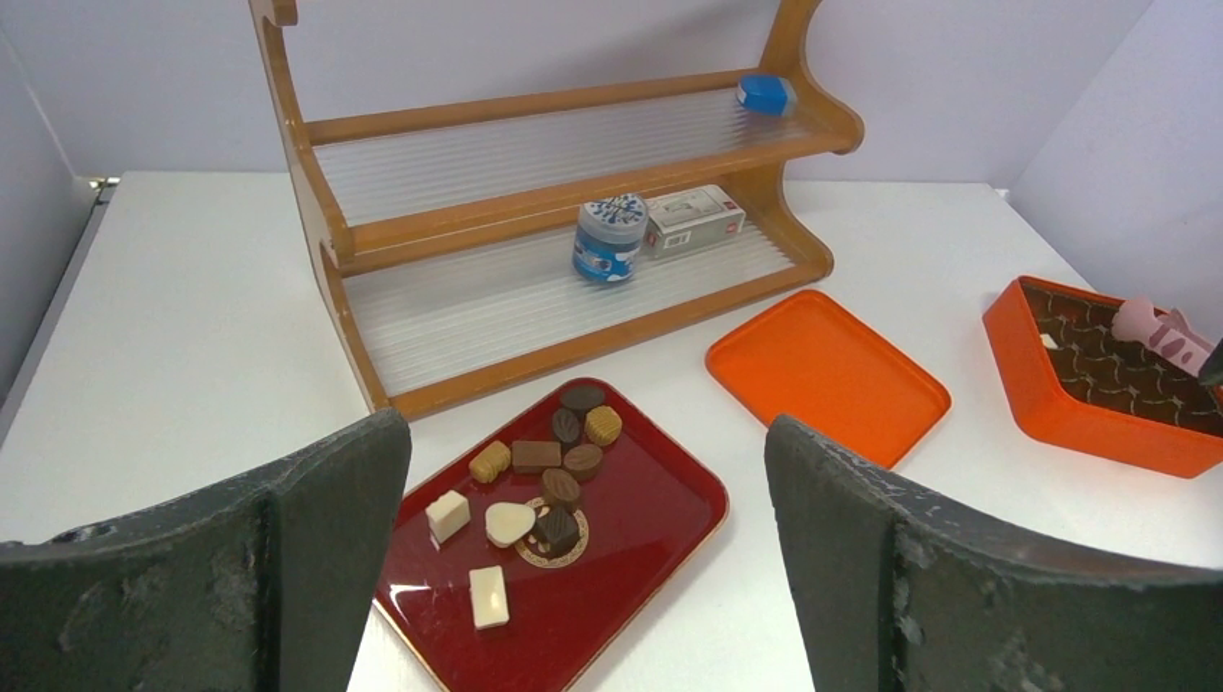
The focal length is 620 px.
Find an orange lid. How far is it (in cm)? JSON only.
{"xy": [804, 364], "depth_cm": 60.5}
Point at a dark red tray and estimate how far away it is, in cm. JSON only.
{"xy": [655, 500], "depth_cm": 48.1}
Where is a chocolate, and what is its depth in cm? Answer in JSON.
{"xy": [532, 454], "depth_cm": 47.1}
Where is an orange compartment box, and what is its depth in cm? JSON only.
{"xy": [1106, 402], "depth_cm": 57.9}
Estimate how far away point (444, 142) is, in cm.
49.1
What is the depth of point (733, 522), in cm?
48.1
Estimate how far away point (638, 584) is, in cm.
43.6
